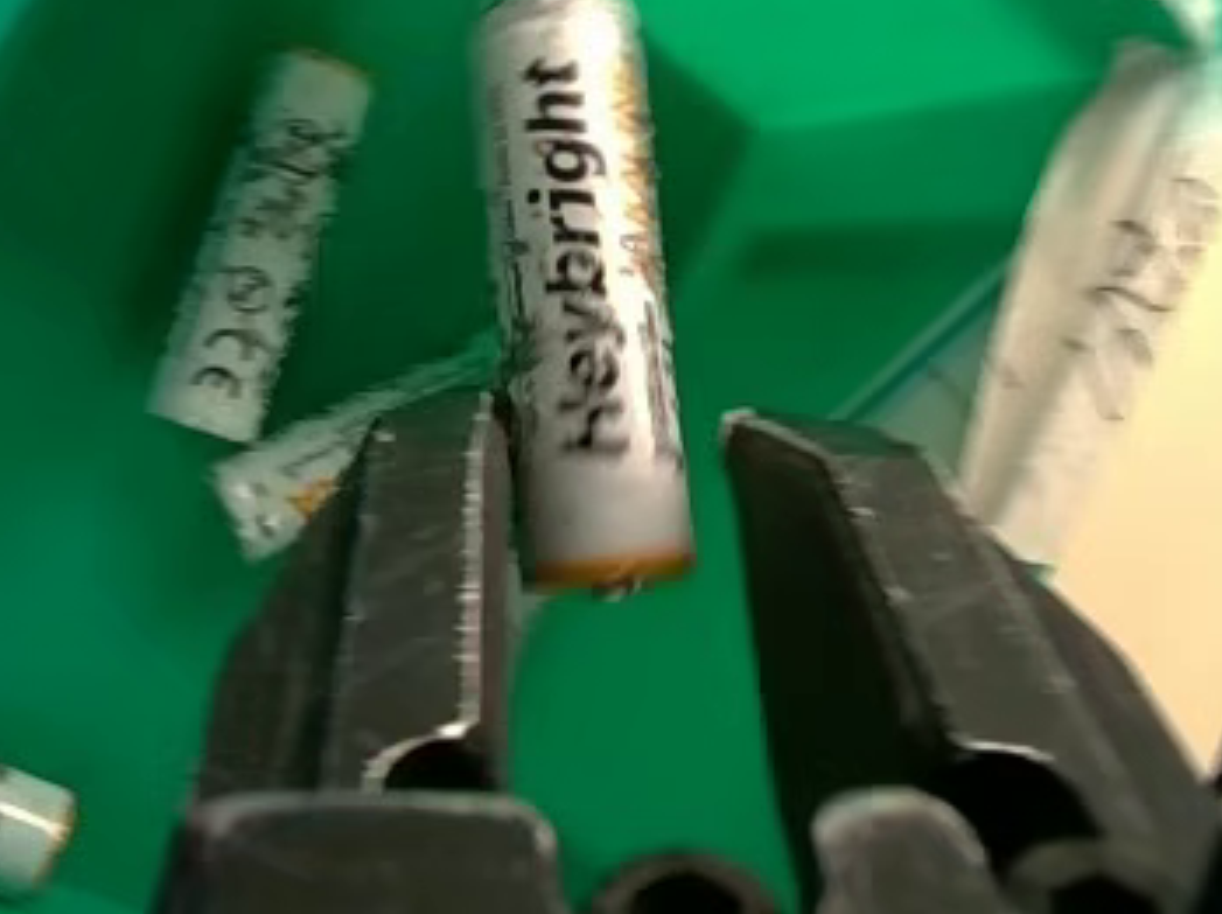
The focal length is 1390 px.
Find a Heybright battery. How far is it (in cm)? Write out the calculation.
Position in the image: (579, 278)
Edge pixels: (496, 295), (663, 278)
Apparent size = sqrt((663 - 496)^2 + (295 - 278)^2) = 168 px
Real size: about 1.4 cm
Distance = focal length * real size / apparent size = 1390 * 1.4 / 168 = 11.6 cm
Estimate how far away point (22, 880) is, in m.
0.158
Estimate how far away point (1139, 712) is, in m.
0.068
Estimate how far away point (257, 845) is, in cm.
5.9
